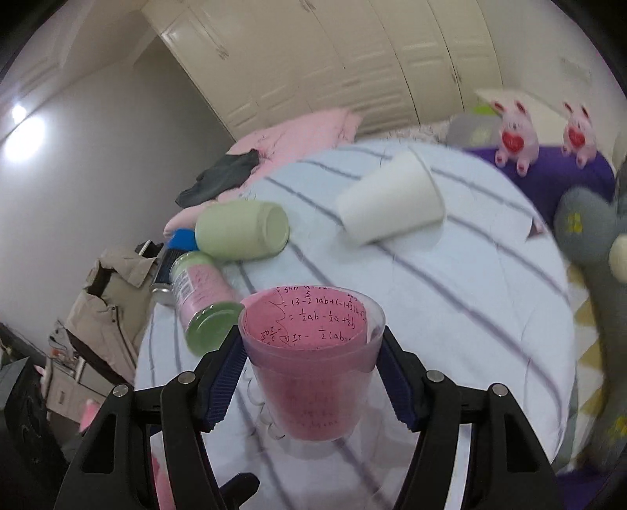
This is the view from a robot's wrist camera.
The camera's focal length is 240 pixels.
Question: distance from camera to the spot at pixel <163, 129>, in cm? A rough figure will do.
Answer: About 227 centimeters.

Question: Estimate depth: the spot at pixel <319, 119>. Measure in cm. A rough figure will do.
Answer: Somewhere near 120 centimeters.

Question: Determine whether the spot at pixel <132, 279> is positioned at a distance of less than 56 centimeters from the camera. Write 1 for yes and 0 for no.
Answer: 0

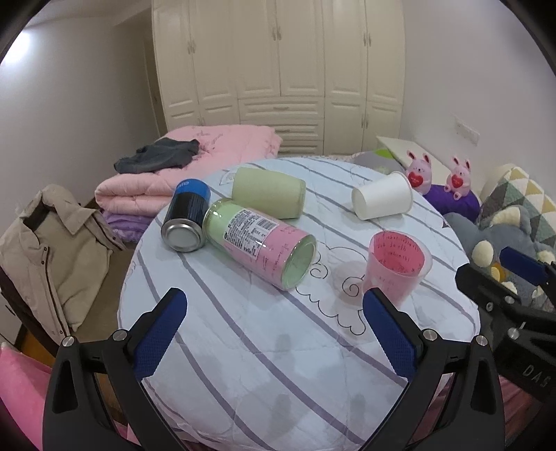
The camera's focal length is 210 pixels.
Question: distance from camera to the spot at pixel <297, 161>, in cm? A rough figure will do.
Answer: About 51 centimeters.

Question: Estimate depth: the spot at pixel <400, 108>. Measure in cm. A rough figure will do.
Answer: Somewhere near 158 centimeters.

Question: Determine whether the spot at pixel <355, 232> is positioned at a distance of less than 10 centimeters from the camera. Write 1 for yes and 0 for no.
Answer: 0

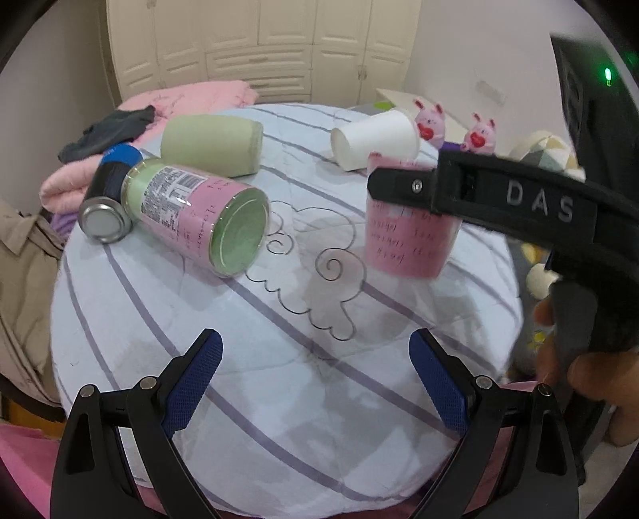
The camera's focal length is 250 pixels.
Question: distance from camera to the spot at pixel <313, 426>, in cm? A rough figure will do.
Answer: About 12 centimeters.

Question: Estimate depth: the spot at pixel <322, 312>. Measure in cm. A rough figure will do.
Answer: Somewhere near 17 centimeters.

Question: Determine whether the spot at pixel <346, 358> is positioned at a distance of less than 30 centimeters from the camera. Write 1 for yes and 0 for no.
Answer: 1

